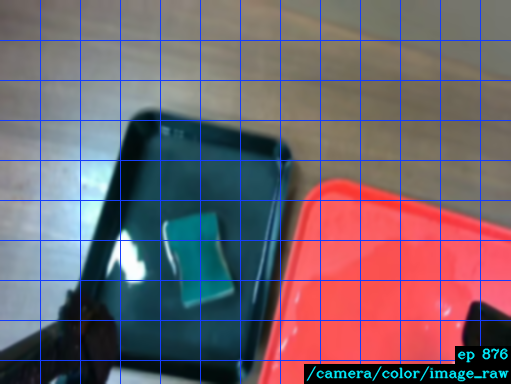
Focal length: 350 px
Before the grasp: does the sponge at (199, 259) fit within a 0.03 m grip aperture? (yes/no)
no
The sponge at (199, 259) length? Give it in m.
0.094 m
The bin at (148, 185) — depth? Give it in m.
0.410 m
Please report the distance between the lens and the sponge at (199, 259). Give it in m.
0.370 m
